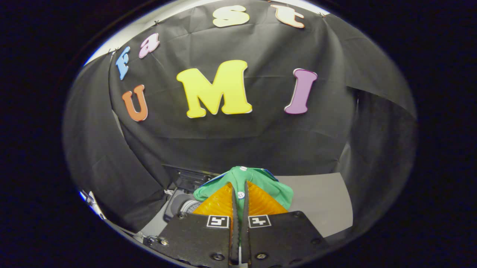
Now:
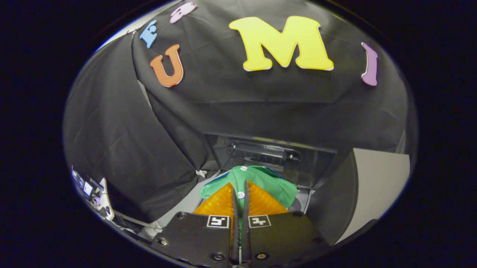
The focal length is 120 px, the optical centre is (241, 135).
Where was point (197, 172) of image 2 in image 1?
[165, 191]
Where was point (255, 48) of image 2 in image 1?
[194, 100]
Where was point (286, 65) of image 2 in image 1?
[215, 113]
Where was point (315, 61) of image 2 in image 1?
[236, 108]
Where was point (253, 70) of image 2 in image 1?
[193, 117]
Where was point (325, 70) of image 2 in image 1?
[245, 113]
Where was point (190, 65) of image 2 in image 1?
[152, 106]
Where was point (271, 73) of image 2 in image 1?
[206, 118]
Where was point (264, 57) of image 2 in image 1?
[199, 107]
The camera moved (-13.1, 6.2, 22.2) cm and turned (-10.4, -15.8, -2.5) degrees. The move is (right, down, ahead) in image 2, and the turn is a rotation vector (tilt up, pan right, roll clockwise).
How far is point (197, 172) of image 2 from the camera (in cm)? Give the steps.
Same point in image 1: (165, 191)
Lens distortion: too large to triangulate
Depth ≈ 117.6 cm
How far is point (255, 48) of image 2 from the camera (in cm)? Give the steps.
Same point in image 1: (194, 100)
Lens distortion: too large to triangulate
Depth ≈ 33.7 cm
